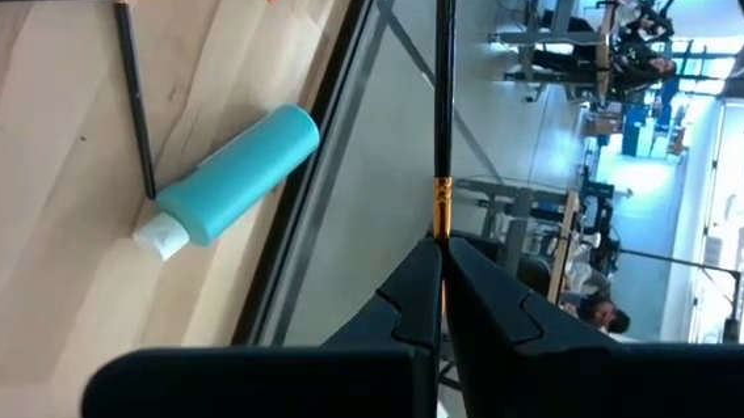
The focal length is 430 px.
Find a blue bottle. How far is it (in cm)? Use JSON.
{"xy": [206, 199], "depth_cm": 29.7}
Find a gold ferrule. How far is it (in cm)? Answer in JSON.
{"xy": [442, 197], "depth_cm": 10.4}
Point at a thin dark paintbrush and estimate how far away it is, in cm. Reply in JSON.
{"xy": [147, 160], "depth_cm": 29.6}
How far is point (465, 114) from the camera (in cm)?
303.4
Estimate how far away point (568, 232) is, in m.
2.606
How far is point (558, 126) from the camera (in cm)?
534.9
